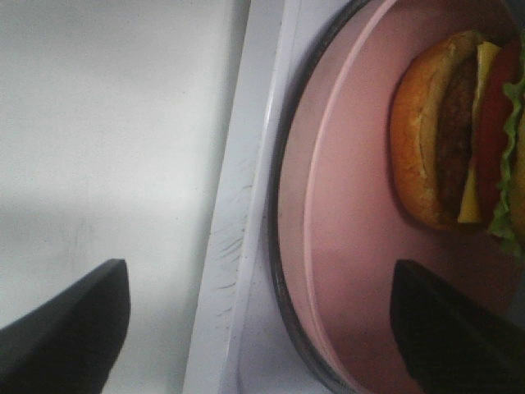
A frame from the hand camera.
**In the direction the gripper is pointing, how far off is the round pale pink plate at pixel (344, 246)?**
That'd be 0.074 m.

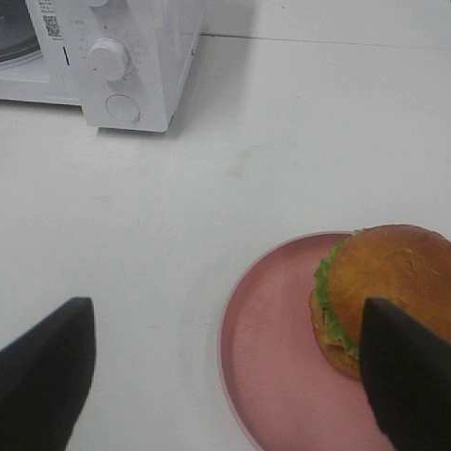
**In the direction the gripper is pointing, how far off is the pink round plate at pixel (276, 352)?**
That'd be 0.191 m.

